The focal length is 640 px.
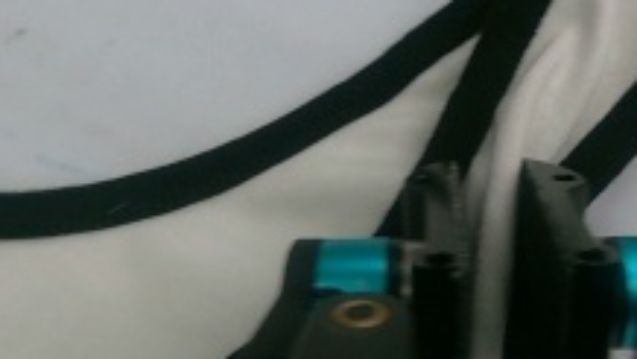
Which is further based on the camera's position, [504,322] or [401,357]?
[504,322]

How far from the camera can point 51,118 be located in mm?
133

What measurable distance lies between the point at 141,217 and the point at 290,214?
2.7 centimetres

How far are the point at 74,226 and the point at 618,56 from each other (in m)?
0.102

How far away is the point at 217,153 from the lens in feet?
0.406

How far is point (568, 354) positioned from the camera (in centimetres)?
7.3

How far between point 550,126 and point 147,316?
2.97 inches

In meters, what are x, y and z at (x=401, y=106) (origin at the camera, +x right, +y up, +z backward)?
(0.016, 0.014, -0.123)

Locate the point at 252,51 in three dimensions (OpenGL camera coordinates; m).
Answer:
(-0.012, 0.026, -0.134)

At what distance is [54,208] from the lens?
124mm

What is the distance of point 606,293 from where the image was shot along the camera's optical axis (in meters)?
0.071

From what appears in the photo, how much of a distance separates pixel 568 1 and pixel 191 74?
0.074m

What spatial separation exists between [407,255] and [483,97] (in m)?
0.036

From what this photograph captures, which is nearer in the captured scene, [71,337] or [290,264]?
[290,264]

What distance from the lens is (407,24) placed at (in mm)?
132

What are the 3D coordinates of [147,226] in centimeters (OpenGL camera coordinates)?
(-3.0, -0.9, -12.0)

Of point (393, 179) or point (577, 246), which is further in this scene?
point (393, 179)

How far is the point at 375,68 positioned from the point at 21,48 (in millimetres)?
72

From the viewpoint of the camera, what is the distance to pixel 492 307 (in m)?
0.091

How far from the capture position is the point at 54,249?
12.1 centimetres

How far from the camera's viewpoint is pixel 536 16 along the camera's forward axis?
0.112 meters

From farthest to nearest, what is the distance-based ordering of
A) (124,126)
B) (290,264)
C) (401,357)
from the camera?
(124,126), (290,264), (401,357)

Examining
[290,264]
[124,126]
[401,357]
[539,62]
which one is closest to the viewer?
[401,357]
